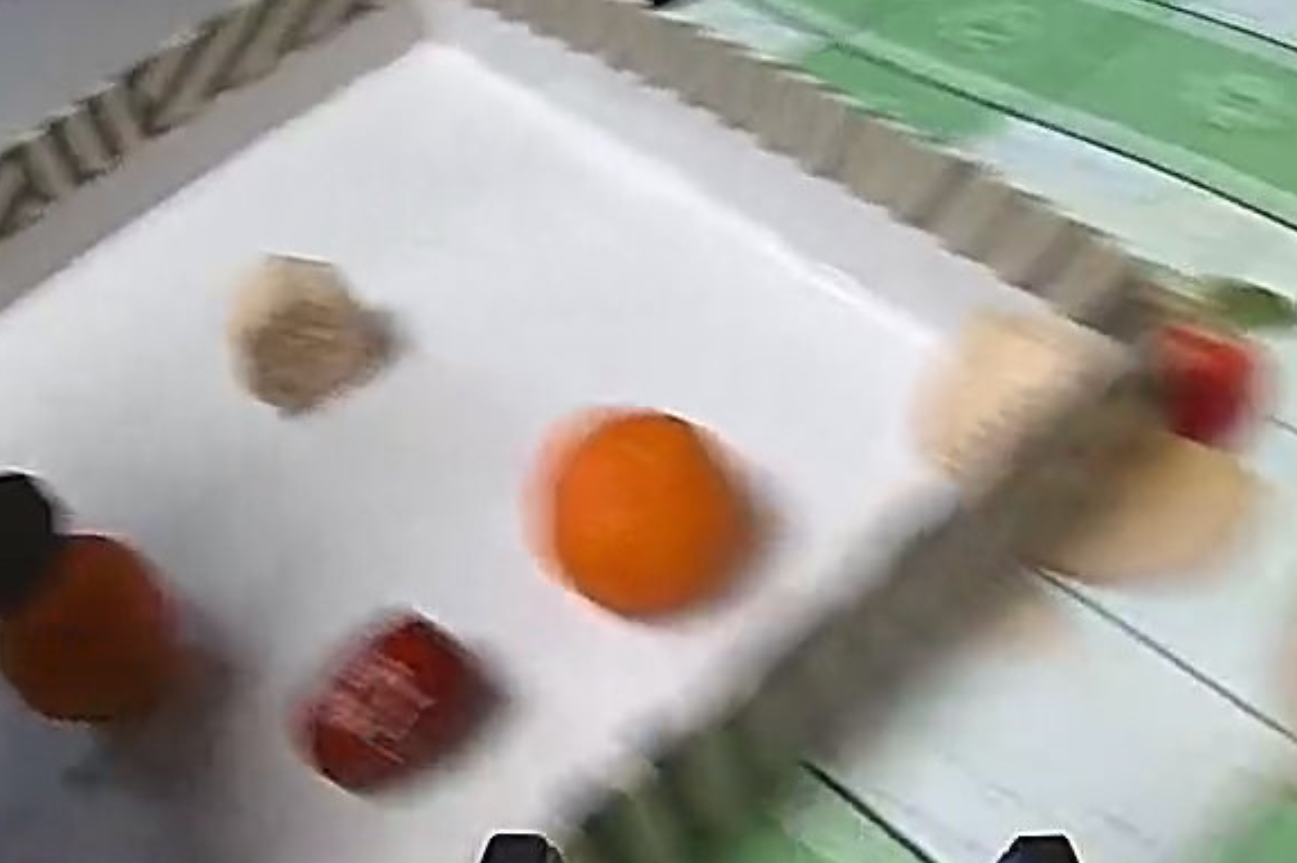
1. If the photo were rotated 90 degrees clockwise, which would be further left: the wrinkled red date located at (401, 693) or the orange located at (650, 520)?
the wrinkled red date
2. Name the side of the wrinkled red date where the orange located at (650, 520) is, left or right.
right
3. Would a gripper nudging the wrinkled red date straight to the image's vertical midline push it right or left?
right
